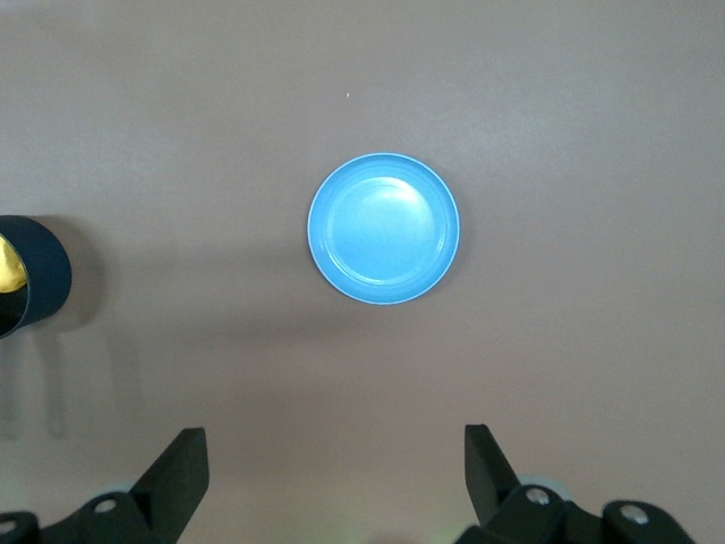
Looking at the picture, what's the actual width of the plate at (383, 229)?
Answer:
about 0.196 m
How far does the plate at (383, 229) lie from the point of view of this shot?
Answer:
about 0.584 m
